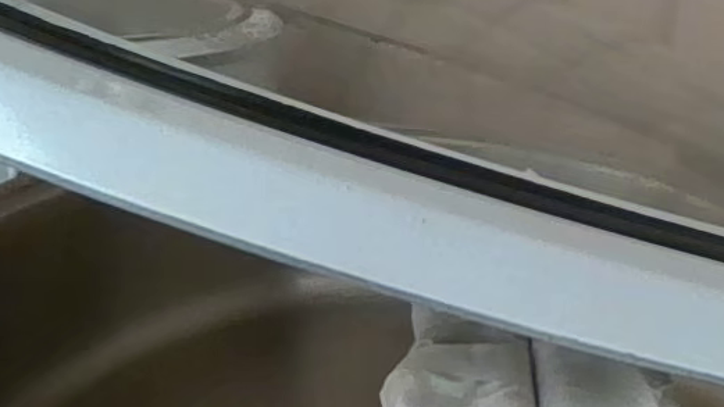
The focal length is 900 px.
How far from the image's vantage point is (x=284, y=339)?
38.2 centimetres

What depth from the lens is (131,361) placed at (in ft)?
1.18

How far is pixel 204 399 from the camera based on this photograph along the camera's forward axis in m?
0.36

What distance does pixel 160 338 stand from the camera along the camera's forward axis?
0.37m

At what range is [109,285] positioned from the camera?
34.8cm
